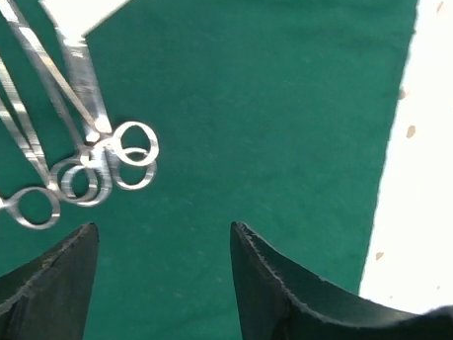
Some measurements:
Question: Which vertical edge of the picture, left or right, is nearest to the white strip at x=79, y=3?
Answer: left

Question: Scanning the camera image from right to left, does the white strip show up later than the gripper?
Answer: yes

